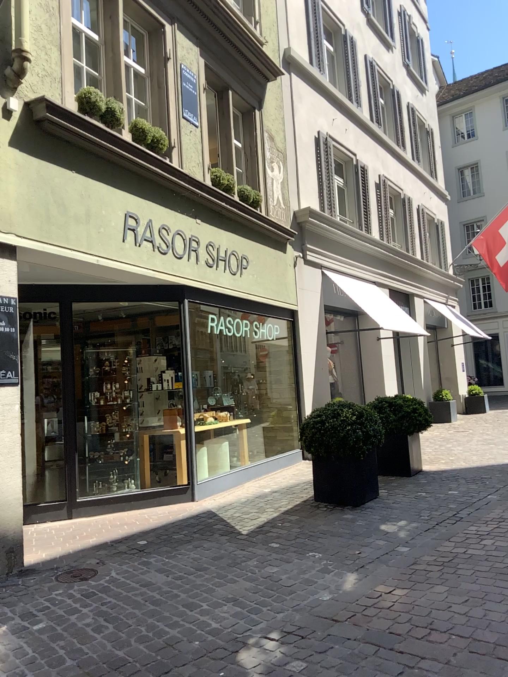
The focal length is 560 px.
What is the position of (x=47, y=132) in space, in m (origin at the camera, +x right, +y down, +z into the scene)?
(-1.71, -1.69, 4.65)

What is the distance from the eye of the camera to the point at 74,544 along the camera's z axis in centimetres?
450

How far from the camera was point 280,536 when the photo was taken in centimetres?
459

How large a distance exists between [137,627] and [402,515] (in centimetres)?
271

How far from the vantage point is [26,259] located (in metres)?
4.61

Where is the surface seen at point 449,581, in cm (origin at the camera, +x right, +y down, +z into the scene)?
(117, 148, 339)

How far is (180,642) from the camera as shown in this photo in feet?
9.53

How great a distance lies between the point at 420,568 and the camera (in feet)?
12.0

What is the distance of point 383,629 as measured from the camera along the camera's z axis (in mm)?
2842

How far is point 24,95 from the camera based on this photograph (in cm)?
464

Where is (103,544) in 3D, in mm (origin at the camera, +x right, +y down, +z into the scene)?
(-1224, 1680, 4543)

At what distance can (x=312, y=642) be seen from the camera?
2.79 metres

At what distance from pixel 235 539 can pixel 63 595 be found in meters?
1.46

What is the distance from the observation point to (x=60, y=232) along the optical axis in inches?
182
